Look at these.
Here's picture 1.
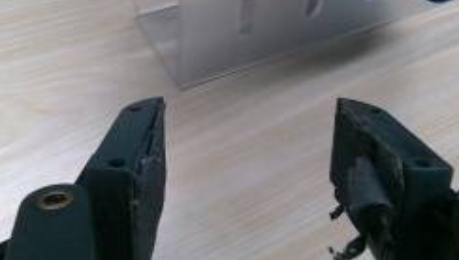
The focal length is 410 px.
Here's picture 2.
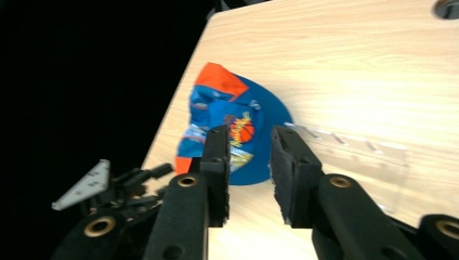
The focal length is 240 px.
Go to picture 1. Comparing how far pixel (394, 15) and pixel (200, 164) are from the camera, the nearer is pixel (200, 164).
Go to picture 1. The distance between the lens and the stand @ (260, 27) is 7.9 inches.
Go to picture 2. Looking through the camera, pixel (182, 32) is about 54.4 inches away.
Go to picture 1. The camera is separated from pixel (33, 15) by 9.2 inches.
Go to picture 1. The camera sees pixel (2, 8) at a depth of 9.2 inches.
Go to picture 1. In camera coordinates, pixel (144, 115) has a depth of 3.7 inches.
